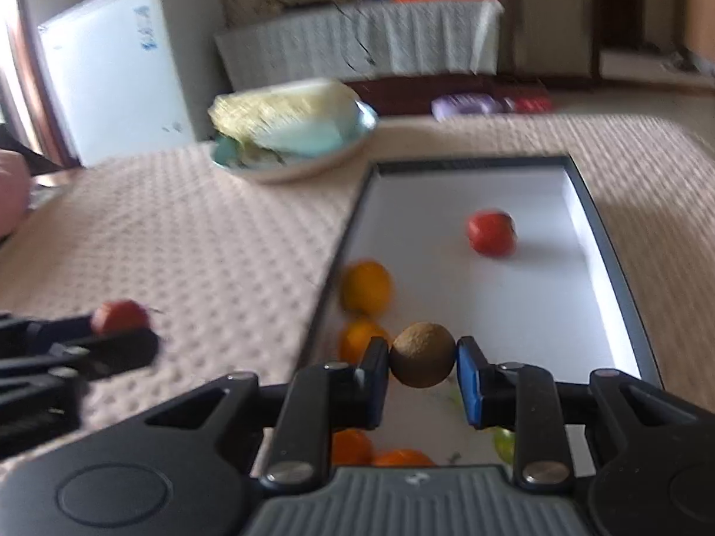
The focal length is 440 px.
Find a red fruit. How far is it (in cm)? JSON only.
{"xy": [492, 235], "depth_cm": 30.2}
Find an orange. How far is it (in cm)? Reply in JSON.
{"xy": [365, 285], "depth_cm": 26.6}
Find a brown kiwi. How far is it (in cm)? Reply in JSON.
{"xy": [423, 349], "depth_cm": 13.7}
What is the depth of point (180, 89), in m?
1.594
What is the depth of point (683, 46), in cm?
268.6
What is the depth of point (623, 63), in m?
2.536
